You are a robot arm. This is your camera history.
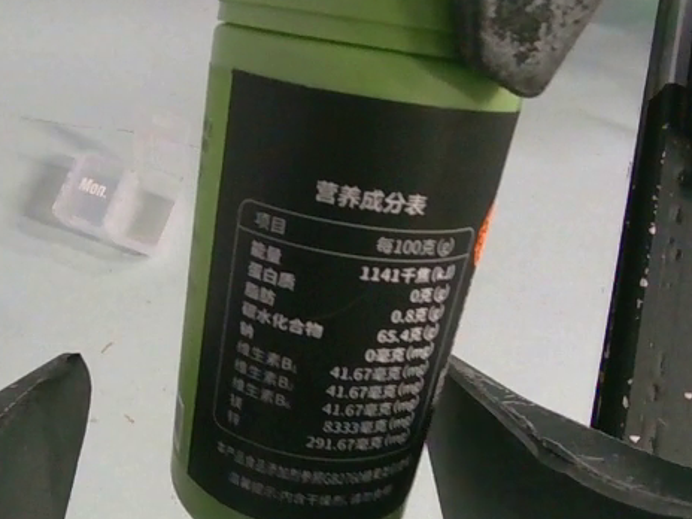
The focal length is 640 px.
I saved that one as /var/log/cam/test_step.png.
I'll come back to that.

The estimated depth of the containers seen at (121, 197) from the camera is 31.6 cm.
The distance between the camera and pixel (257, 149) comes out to 9.0 cm.
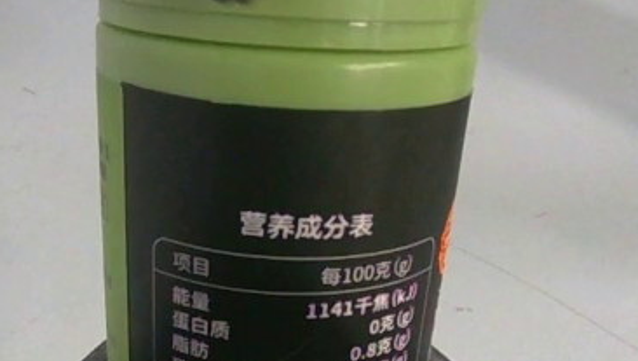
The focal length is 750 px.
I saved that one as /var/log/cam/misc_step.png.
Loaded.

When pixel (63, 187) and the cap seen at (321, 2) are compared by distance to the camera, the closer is the cap seen at (321, 2).
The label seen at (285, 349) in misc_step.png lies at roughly 9.0 cm from the camera.
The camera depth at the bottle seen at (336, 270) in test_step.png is 9.4 cm.
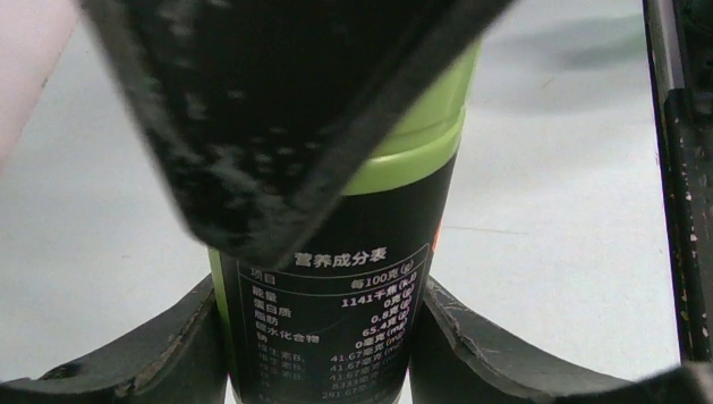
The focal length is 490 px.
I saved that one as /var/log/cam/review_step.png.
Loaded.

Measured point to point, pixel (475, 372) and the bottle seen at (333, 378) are 3.8 cm apart.
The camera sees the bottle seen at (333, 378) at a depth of 10.3 cm.
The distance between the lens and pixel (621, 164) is 39.6 cm.
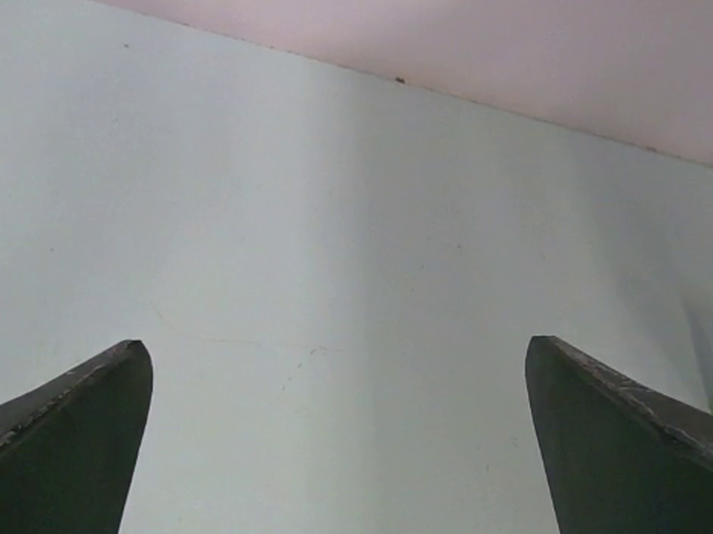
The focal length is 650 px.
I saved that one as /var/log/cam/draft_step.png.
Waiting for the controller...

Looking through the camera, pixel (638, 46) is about 81.0 cm away.
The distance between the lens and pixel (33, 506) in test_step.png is 10.5 cm.
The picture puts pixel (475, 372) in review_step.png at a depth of 7.5 cm.
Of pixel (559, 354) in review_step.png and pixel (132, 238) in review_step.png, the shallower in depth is pixel (559, 354) in review_step.png.
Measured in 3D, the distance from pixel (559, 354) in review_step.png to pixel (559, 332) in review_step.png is 1.5 cm.
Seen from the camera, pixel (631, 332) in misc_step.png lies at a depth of 37.6 cm.
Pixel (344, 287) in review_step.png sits 8.8 cm from the camera.
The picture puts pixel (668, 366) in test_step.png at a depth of 35.2 cm.
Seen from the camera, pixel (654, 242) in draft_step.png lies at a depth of 80.7 cm.
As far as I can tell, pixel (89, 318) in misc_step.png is 37.6 cm from the camera.
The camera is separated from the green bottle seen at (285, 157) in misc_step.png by 8.3 cm.
